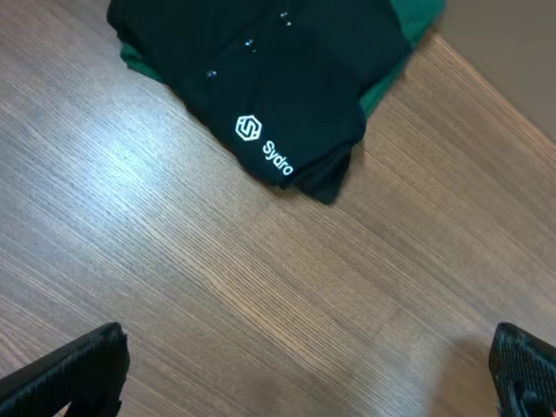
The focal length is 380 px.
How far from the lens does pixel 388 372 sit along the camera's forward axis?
35.4 cm

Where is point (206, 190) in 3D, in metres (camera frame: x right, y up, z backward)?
(-0.065, 0.016, -0.355)

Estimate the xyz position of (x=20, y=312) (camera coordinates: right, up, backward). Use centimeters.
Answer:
(-20.5, -8.3, -31.8)

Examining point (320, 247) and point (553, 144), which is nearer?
point (320, 247)

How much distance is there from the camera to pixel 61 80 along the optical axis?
0.351m

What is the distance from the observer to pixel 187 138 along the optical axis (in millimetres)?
359

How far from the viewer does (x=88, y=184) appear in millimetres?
340

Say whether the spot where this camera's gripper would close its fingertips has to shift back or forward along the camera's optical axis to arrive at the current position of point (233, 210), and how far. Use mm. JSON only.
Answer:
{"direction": "forward", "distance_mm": 261}

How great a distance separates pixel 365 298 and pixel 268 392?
12.4 cm

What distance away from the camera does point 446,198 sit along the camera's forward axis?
393mm

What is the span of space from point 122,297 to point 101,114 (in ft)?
0.535

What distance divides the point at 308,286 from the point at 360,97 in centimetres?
19.1

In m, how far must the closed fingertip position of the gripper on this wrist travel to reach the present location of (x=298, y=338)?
0.266

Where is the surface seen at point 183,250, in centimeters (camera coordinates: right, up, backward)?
(-8.3, -3.8, -34.3)

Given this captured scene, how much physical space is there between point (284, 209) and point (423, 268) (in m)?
0.157

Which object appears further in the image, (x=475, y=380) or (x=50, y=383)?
(x=475, y=380)

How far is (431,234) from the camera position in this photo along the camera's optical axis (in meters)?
0.383

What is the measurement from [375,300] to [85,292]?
0.852 feet

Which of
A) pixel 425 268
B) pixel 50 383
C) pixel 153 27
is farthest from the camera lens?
pixel 425 268

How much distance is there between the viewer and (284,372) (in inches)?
13.39

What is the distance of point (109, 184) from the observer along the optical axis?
343 millimetres

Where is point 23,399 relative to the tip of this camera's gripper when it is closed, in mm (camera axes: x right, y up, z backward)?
(-51, 2, 28)

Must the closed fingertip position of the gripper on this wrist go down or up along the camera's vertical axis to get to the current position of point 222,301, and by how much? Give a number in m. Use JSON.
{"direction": "down", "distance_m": 0.049}

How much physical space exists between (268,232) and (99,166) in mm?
159

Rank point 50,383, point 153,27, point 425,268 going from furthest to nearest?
point 425,268 > point 153,27 > point 50,383

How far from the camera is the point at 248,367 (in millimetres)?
336

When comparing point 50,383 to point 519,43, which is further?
point 519,43
